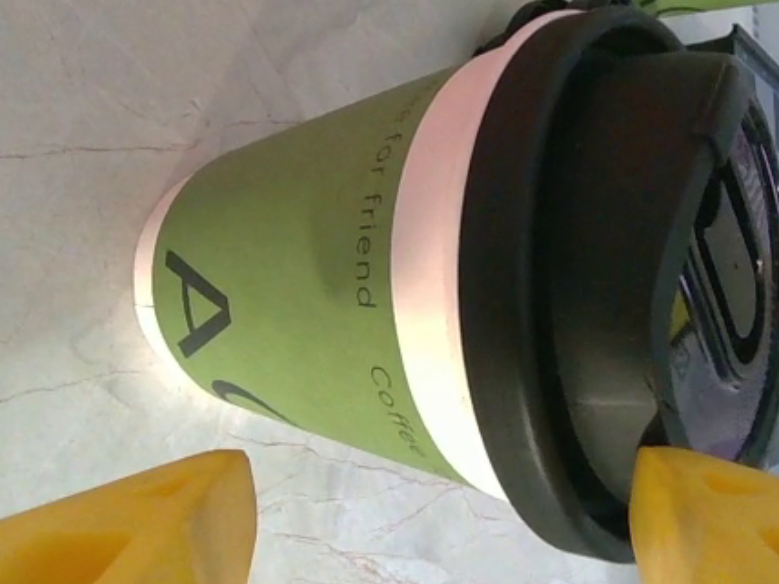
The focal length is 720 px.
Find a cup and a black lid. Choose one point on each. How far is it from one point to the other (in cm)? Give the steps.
Cup: pixel (501, 273), depth ≈ 8.4 cm
Black lid: pixel (614, 131), depth ≈ 9.0 cm
Offset across the image ≈ 2.3 cm
Depth offset = 9.0 - 8.4 = 0.6 cm
Straight-line distance = sqrt(offset across the image^2 + depth offset^2) = sqrt(2.3^2 + 0.6^2) = 2.4 cm
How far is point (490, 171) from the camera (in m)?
0.089
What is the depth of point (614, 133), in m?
0.090
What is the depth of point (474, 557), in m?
0.264
